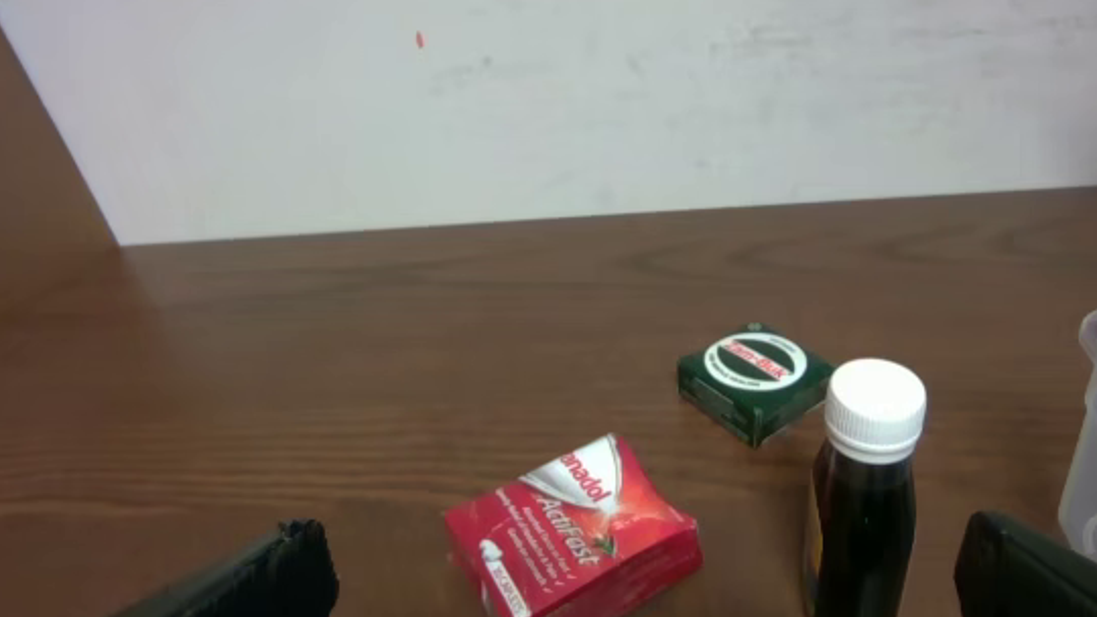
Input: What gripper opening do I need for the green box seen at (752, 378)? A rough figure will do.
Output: around 6 cm
